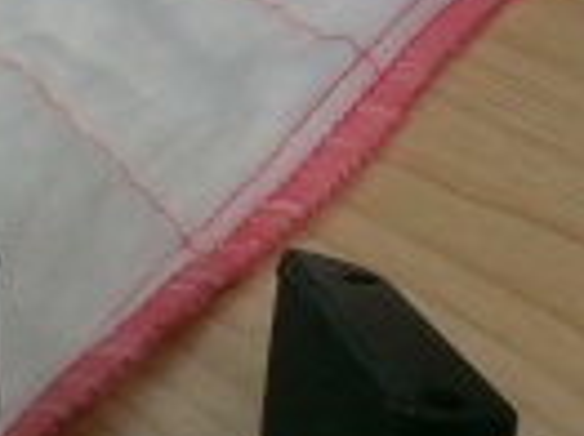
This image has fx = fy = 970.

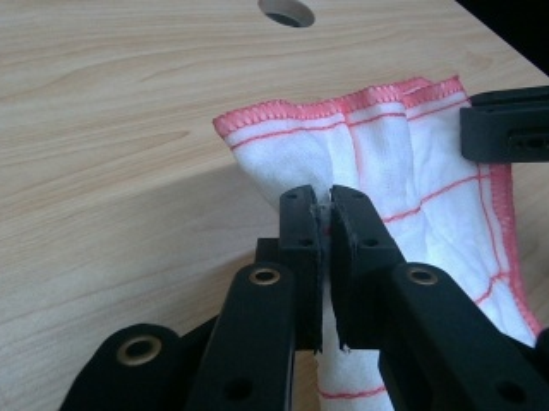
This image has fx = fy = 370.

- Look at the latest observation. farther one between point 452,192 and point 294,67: Point 294,67.
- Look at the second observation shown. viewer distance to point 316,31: 30.8 centimetres.
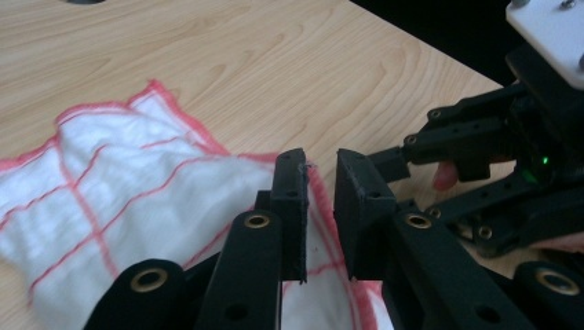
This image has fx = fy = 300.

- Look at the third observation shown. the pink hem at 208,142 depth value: 21.3 centimetres.
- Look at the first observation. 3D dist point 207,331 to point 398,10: 7.4 centimetres.
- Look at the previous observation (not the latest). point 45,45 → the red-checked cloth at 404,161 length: 21.4 centimetres.
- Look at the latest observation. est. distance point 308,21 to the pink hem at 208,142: 21.0 centimetres.
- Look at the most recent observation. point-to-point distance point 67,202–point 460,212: 20.8 centimetres.
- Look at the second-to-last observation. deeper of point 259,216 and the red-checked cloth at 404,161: Point 259,216.
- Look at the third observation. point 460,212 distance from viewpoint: 13.5 centimetres.
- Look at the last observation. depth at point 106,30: 26.4 centimetres.
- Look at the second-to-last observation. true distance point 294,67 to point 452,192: 15.6 centimetres.
